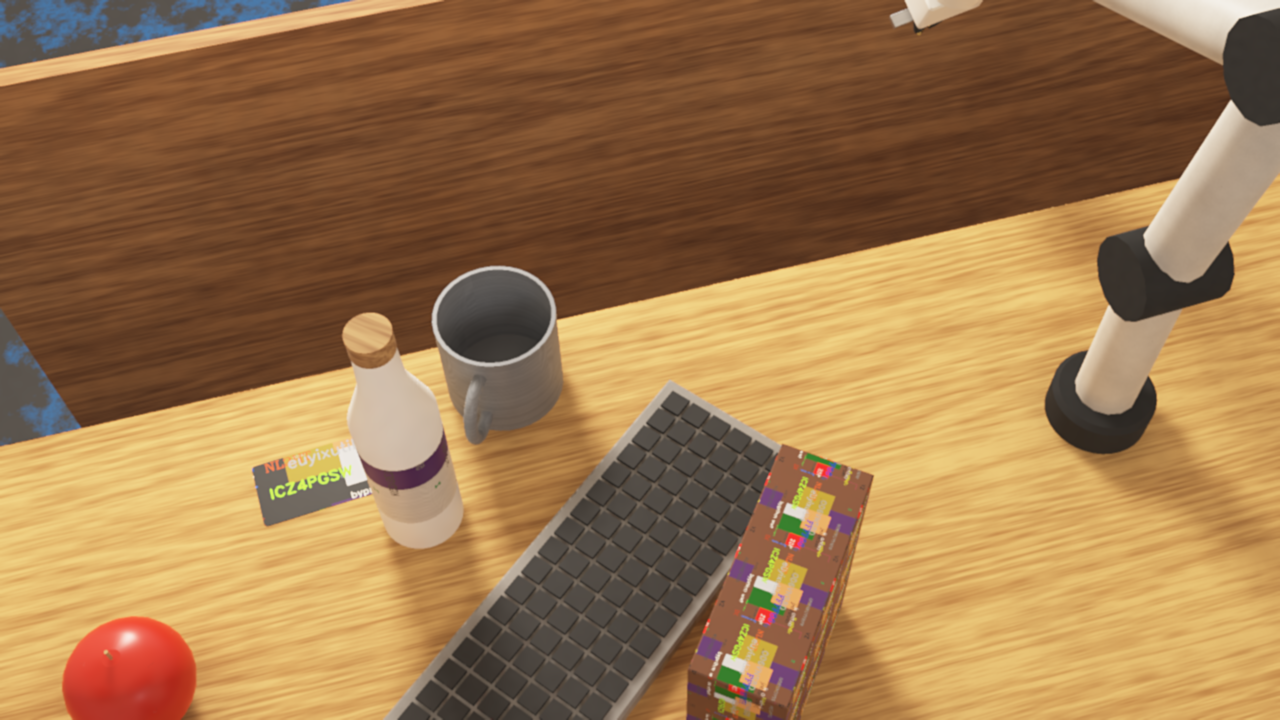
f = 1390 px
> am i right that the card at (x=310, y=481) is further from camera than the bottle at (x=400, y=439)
yes
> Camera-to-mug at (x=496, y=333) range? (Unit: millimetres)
around 1115mm
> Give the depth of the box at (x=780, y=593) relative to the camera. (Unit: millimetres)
around 788mm
